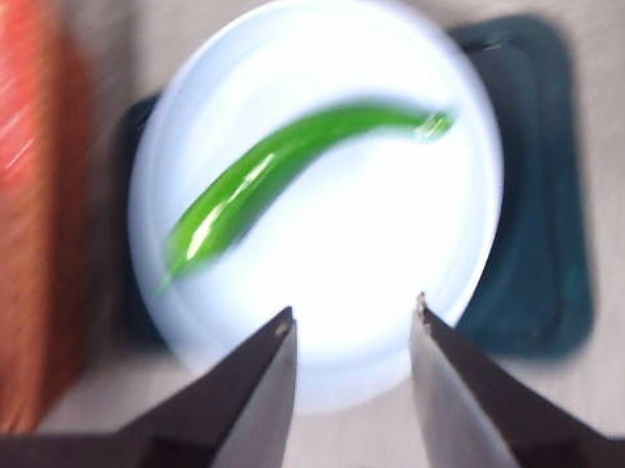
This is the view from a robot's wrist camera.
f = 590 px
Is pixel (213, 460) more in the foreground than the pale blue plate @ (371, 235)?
yes
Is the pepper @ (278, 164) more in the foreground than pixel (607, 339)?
no
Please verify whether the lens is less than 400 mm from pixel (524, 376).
yes
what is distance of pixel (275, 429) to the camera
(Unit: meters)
0.110 m
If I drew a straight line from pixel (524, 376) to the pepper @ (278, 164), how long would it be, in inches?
5.8 in
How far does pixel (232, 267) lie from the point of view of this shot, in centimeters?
32.6 cm
